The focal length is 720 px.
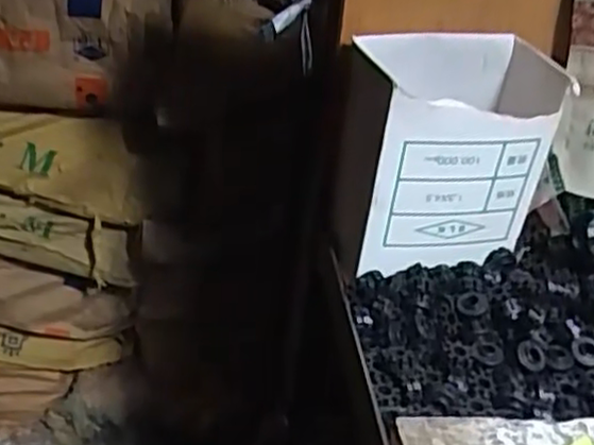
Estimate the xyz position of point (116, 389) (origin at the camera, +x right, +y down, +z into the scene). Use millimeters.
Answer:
(-339, 312, 1315)

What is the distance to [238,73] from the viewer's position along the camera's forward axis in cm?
86.1

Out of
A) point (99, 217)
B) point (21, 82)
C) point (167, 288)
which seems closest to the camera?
point (21, 82)

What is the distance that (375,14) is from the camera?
1.639ft

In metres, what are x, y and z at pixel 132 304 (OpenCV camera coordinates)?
(-0.287, 0.142, 1.221)

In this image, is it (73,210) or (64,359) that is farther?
(64,359)

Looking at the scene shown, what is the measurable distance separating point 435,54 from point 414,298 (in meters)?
0.176

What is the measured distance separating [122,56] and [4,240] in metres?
0.398

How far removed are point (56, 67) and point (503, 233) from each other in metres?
0.642

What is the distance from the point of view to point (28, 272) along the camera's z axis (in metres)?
1.167

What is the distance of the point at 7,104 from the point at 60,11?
16.2 centimetres

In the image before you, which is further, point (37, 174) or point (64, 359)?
point (64, 359)

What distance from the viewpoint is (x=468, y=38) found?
1.714 ft

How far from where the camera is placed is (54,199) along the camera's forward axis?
1.032 meters

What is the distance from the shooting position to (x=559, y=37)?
0.527 m

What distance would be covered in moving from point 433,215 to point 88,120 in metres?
0.642

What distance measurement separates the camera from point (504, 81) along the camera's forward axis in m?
0.539

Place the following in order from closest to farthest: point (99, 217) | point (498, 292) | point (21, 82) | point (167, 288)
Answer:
point (498, 292), point (21, 82), point (99, 217), point (167, 288)

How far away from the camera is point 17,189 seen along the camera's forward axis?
3.362 feet

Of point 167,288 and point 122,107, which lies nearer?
point 122,107

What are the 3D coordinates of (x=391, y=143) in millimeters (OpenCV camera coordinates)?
(58, -50, 459)

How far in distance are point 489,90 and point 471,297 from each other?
16.0 cm

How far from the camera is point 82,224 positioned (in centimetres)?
106.5
